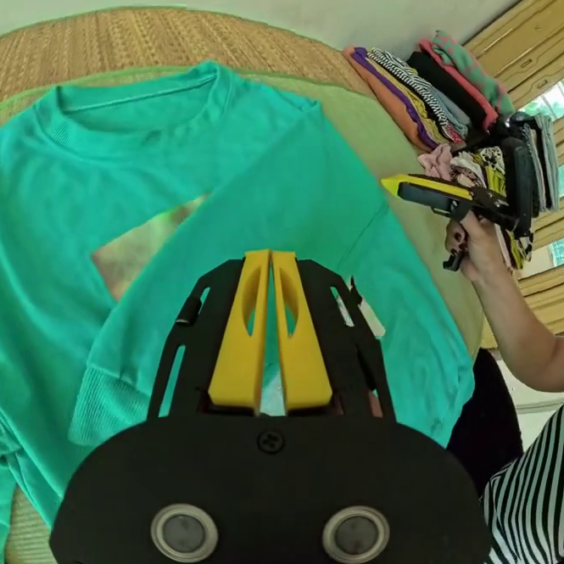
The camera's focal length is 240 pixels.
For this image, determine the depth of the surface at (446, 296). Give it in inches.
18.5 in
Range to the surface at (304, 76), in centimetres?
43.0 cm
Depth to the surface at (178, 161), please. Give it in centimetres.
22.8 cm
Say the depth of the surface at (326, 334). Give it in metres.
0.083 m
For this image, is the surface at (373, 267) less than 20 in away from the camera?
Yes
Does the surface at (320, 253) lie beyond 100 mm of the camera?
Yes
